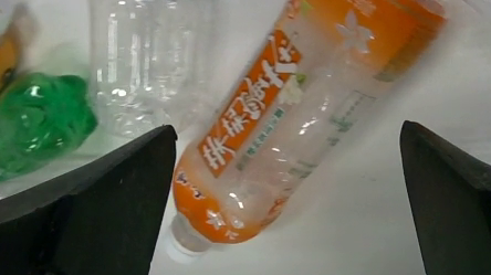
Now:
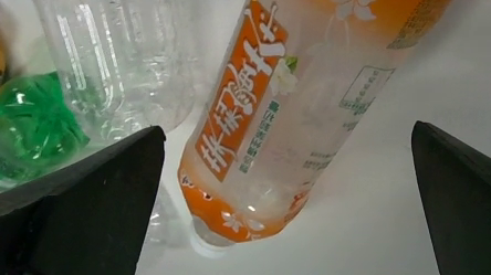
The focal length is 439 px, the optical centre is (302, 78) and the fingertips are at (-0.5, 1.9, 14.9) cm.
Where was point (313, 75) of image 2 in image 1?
[314, 91]
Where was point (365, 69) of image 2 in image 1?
[354, 92]
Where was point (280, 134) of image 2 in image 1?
[278, 138]
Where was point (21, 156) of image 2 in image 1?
[18, 145]
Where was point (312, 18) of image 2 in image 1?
[323, 46]
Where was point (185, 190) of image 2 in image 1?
[176, 187]
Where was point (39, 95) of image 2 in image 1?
[52, 91]
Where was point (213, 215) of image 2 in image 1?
[198, 213]
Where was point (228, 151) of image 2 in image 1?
[229, 151]
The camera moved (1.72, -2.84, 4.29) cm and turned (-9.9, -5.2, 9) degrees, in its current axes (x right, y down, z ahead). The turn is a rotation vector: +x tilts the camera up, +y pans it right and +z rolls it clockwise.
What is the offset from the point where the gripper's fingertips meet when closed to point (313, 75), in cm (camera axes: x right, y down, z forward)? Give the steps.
In image 1: (314, 91)
Lens distortion: small
Corrected for the turn = (314, 91) rotated by (9.9, 5.2, -9) degrees = (350, 10)
Parallax in y = 10 − 75 = -65 px
Pixels from centre = 10 − 78 = -68 px
Depth = (focal length × move down − pixels from centre × move ahead) / parallax = (439 × (-2.84) − (-68) × 4.29) / (-65) = (-1246.76 − (-291.72)) / (-65) = -955.04 / (-65) = 14.7 cm
Right of the camera = (x − centre x) × depth / focal length = (313 − 302) × 14.7 / 439 = 0.4 cm
Down from the camera = (y − centre y) × depth / focal length = (75 − 78) × 14.7 / 439 = -0.1 cm
From the fingertips = (right, down, depth) − fingertips = (0.4, -0.1, 14.7) − (-0.5, 1.9, 14.9) = (0.9, -2.0, -0.2) cm
Between the fingers? maybe
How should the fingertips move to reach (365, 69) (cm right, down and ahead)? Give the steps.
In image 1: (354, 92)
Lens distortion: small
Corrected for the turn = (354, 92) rotated by (9.9, 5.2, -9) degrees = (391, 4)
Parallax in y = 4 − 69 = -65 px
Pixels from centre = 4 − 78 = -74 px
Depth = (focal length × move down − pixels from centre × move ahead) / parallax = (439 × (-2.84) − (-74) × 4.29) / (-65) = (-1246.76 − (-317.46)) / (-65) = -929.3 / (-65) = 14.3 cm
Right of the camera = (x − centre x) × depth / focal length = (365 − 302) × 14.3 / 439 = 2.1 cm
Down from the camera = (y − centre y) × depth / focal length = (69 − 78) × 14.3 / 439 = -0.3 cm
From the fingertips = (right, down, depth) − fingertips = (2.1, -0.3, 14.3) − (-0.5, 1.9, 14.9) = (2.6, -2.2, -0.6) cm
Between the fingers? maybe
